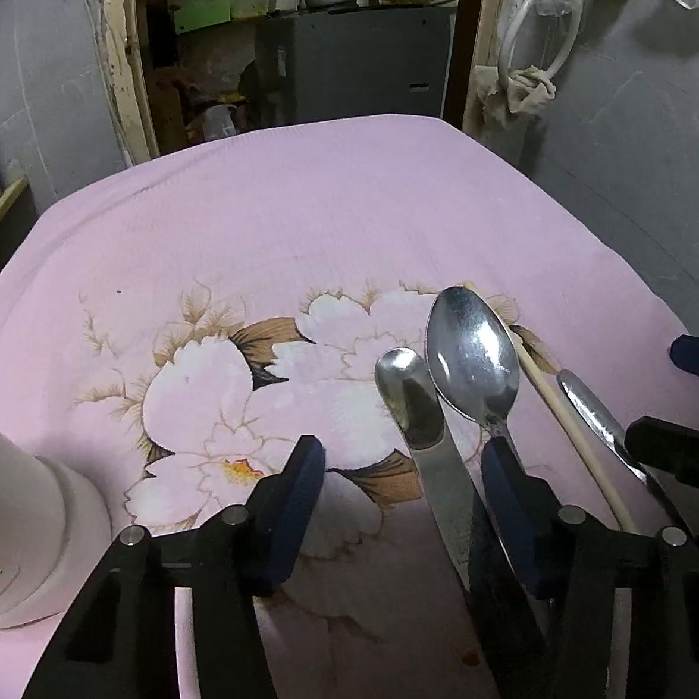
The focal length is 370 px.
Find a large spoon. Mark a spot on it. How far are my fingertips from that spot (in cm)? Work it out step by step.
Where the fingertips would meet: at (402, 446), depth ≈ 13.1 cm
Large spoon: at (473, 353), depth ≈ 13.5 cm
Ahead = object depth - fingertip depth = 13.5 - 13.1 = 0.4 cm
Right of the fingertips ≈ 2.6 cm
Down from the fingertips ≈ -3.4 cm
Distance = √(ahead² + right² + down²) = √(0.4² + 2.6² + (-3.4)²) = 4.3 cm
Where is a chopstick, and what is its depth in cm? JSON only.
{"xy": [551, 406], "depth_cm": 13.8}
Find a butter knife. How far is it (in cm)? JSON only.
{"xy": [426, 443], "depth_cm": 12.5}
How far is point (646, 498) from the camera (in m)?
0.114
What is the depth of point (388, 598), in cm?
9.1
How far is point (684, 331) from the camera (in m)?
0.181
